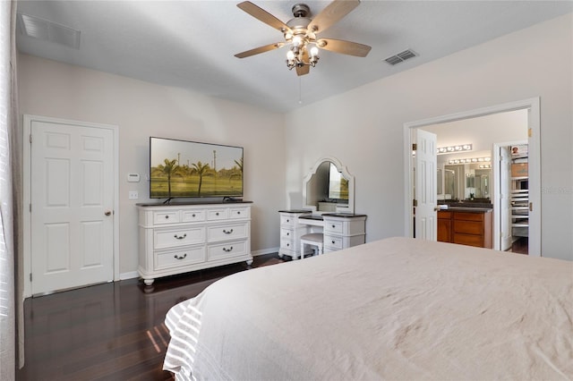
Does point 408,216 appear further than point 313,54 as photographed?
Yes

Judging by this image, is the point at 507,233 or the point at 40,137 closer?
the point at 40,137

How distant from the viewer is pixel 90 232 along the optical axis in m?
3.32

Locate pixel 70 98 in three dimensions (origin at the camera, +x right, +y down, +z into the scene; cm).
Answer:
(-259, -110, 321)

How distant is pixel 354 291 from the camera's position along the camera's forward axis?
115 cm

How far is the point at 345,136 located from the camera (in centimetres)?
417

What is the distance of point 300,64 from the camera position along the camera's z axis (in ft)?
7.57

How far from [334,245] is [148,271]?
2.42m

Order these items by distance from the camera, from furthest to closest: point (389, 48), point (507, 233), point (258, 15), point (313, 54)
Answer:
1. point (507, 233)
2. point (389, 48)
3. point (313, 54)
4. point (258, 15)

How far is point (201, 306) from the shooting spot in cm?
123

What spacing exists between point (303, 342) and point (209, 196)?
140 inches

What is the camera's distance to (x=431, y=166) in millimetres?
3883

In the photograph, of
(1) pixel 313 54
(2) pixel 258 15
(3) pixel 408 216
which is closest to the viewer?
(2) pixel 258 15

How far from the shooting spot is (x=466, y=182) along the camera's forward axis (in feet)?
17.4

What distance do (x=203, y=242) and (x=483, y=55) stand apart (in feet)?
12.9

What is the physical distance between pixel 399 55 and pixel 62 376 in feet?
13.2

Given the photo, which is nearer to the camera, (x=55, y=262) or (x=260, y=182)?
(x=55, y=262)

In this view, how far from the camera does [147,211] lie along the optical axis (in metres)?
3.30

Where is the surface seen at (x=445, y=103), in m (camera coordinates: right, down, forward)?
(1.81, -1.00, 3.06)

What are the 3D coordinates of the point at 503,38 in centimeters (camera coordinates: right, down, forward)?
(213, -150, 263)

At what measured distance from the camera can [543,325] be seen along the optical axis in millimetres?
877

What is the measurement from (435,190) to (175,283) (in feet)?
12.5

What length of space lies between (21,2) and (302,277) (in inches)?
120
